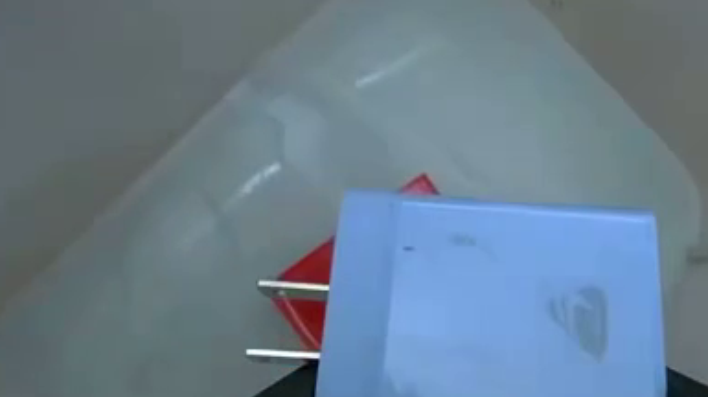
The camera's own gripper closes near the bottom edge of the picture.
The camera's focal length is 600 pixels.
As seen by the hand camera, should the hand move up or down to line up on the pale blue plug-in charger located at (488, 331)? Go up.
